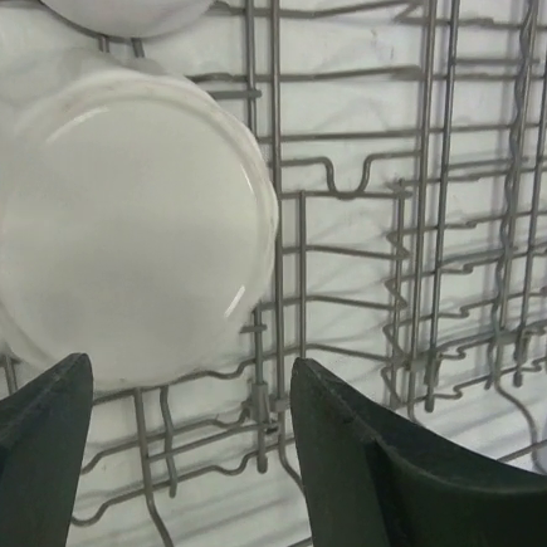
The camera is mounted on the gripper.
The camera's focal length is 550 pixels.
**How far does the hand need to go straight ahead to be even with the dish rack at (x=492, y=345)?**
5.5 inches

**is the dish rack at (x=492, y=345) left of the jaws**
No

